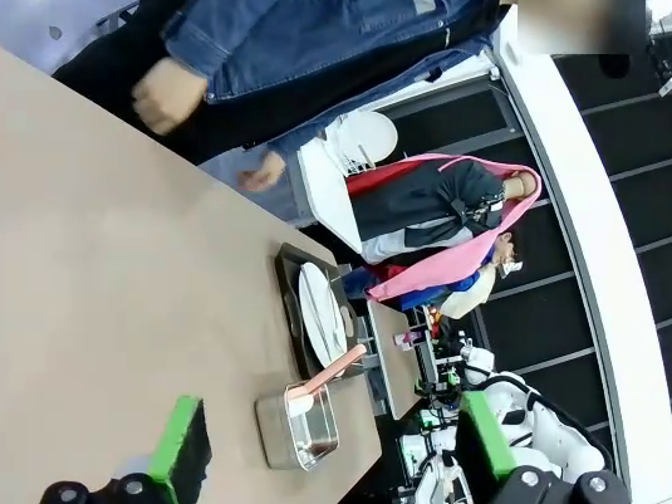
1. which is deeper the surface at column 131, row 284 or the surface at column 461, row 112
Reply in plain English.
That would be the surface at column 461, row 112.
2. which is deeper the surface at column 660, row 225 or the surface at column 3, row 468
Reply in plain English.
That would be the surface at column 660, row 225.
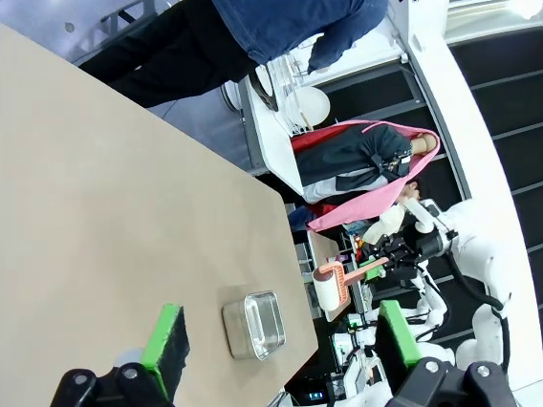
3. which is deeper the surface at column 387, row 194 or the surface at column 192, row 279
Reply in plain English.
That would be the surface at column 387, row 194.
4. which is deeper the surface at column 42, row 260 or the surface at column 68, row 235
Reply in plain English.
That would be the surface at column 68, row 235.
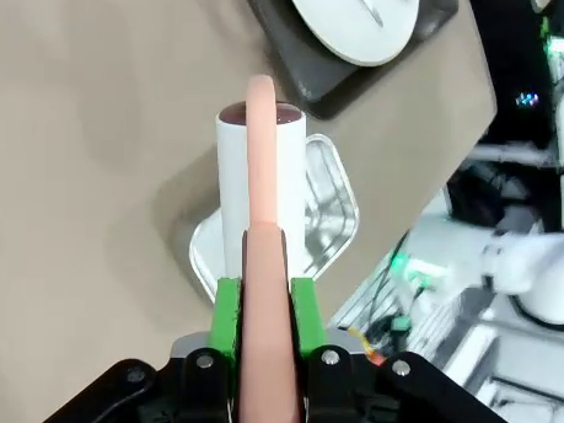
5. which is deeper the surface at column 487, row 395 or the surface at column 376, row 312
Reply in plain English.
That would be the surface at column 487, row 395.
6. which is deeper the surface at column 551, row 41 or the surface at column 101, row 290
Reply in plain English.
That would be the surface at column 551, row 41.
